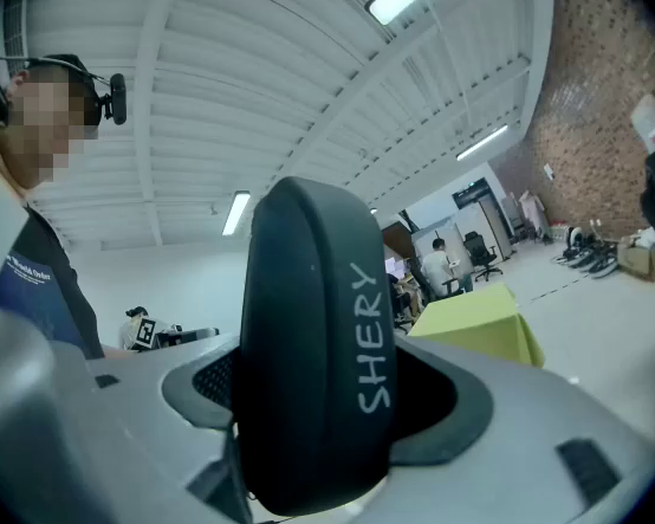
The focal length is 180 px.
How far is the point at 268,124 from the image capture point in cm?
156.5

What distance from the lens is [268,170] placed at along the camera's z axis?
229.3 centimetres

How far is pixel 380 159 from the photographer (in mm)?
2799

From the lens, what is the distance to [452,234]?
4.681 meters

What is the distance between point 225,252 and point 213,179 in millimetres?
1891

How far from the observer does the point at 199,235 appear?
3071 mm

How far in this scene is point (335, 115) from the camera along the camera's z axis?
4.991 ft

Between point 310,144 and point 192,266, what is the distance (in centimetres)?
313.4

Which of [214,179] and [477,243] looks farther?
[477,243]

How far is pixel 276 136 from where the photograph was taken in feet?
5.760

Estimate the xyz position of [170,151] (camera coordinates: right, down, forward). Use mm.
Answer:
(-1689, -1173, 1316)

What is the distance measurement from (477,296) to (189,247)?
442.9 cm

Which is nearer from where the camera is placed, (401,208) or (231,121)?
(231,121)

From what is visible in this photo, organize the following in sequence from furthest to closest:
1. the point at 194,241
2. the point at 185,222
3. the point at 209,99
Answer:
1. the point at 194,241
2. the point at 185,222
3. the point at 209,99

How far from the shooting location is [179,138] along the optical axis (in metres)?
1.237

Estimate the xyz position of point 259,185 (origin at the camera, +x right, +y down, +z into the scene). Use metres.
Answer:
(-1.060, -1.200, 2.521)

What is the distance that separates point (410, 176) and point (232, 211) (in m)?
4.062
